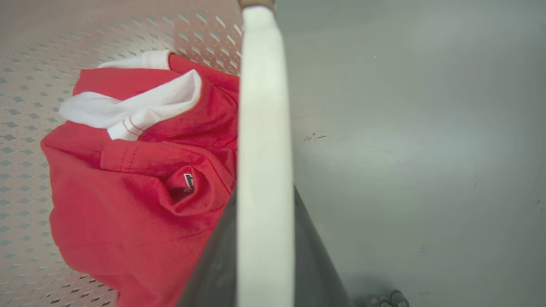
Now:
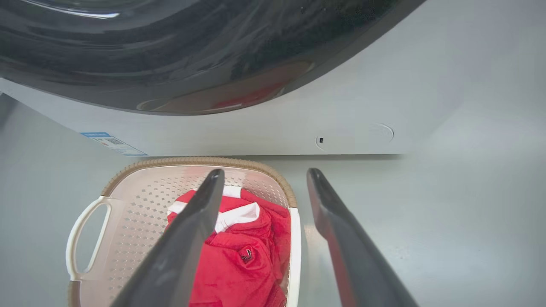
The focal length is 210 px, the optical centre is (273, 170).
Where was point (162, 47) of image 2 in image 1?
out of view
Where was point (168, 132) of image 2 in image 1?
out of view
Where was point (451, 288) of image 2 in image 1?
[475, 54]
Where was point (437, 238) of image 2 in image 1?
[468, 11]
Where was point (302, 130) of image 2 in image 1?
out of view
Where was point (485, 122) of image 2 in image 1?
out of view
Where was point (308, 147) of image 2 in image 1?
out of view
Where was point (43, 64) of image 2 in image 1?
out of view
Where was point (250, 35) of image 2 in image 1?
out of view
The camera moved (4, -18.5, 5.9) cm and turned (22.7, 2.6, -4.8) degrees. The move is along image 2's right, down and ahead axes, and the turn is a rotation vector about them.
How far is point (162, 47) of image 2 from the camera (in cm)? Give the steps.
Match in image 1: out of view, so can't triangulate
Estimated depth ≈ 16.3 cm
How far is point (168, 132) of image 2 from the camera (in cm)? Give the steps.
Match in image 1: out of view, so can't triangulate
Estimated depth ≈ 34.8 cm
